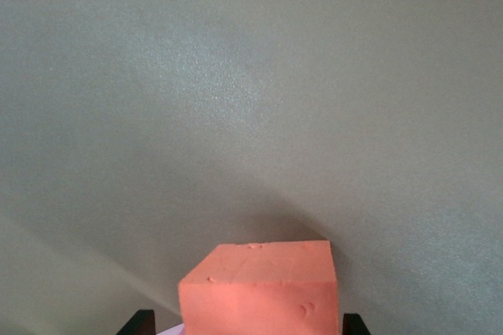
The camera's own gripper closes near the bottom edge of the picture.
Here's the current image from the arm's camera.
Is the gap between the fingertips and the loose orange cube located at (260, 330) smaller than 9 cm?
yes
